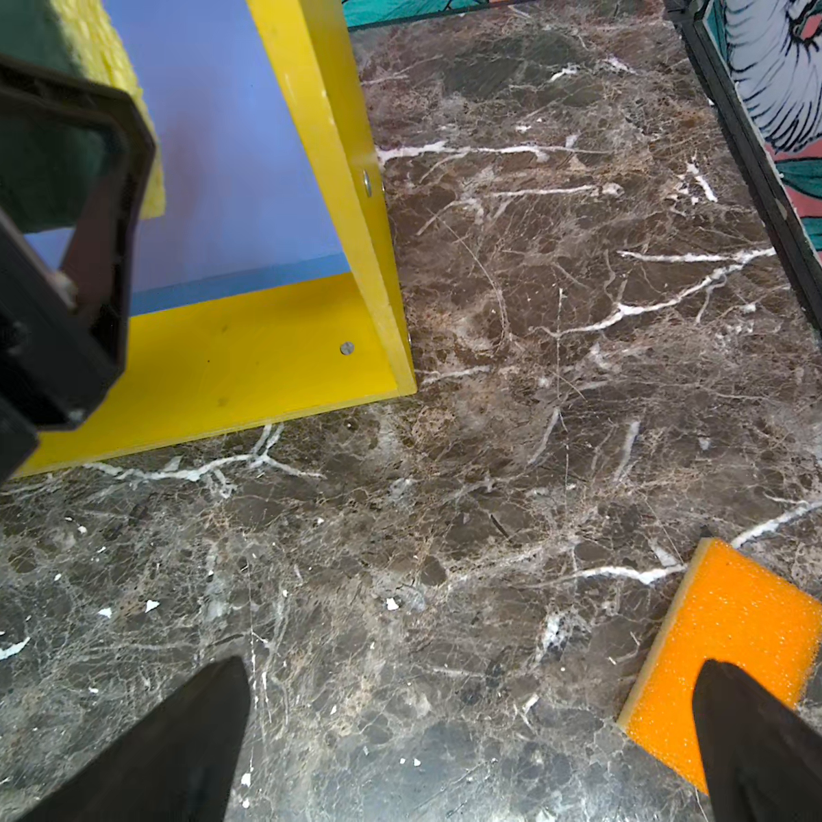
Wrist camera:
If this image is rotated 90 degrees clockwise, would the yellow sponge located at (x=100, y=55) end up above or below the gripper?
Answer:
above
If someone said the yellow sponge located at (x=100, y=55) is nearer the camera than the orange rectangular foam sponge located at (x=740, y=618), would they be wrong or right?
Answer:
right
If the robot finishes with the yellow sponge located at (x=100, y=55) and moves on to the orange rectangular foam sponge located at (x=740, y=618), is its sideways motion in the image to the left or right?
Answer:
right
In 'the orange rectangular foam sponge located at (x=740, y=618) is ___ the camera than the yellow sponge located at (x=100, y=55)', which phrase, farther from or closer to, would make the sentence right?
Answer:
farther from
